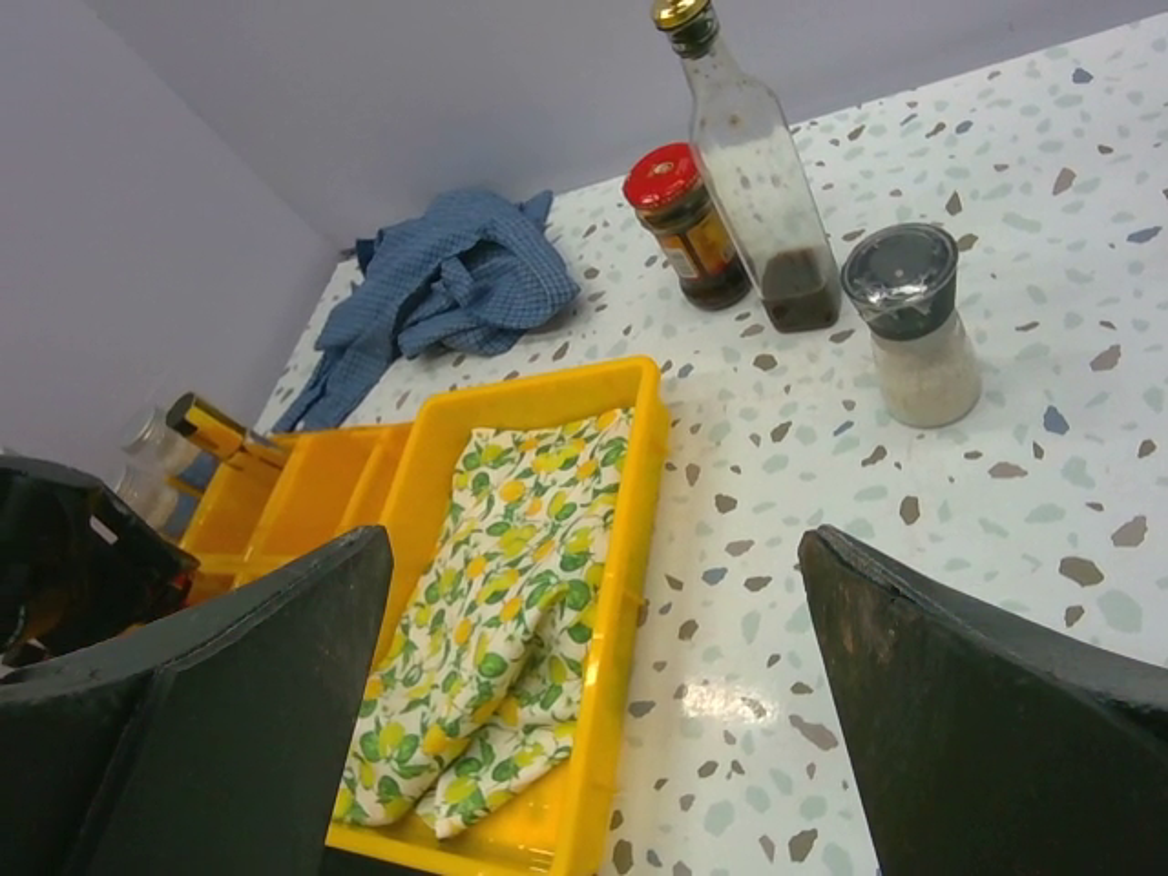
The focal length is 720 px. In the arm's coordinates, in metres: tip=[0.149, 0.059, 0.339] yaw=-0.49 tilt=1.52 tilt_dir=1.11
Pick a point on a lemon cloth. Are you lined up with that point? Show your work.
Lemon cloth: at (502, 604)
Spot straight below the gripper: (903, 802)
Gap right in the image ~ -0.230 m
Gap up in the image ~ 0.139 m
Image right, in the arm's axes = (cos(yaw), sin(yaw)) = (cos(-0.49), sin(-0.49)) = (0.882, -0.471)
Image up, in the arm's axes = (-sin(yaw), cos(yaw)) = (0.471, 0.882)
Move = gap right * image right + gap up * image up = -0.230 * (0.882, -0.471) + 0.139 * (0.471, 0.882) = (-0.137, 0.231) m
New position = tip + move = (0.149, 0.059) + (-0.137, 0.231) = (0.012, 0.290) m
Length of the move = sqrt((-0.137)**2 + 0.231**2) = 0.269 m
Lined up (within 0.02 m)? 0.269 >= 0.02, so no
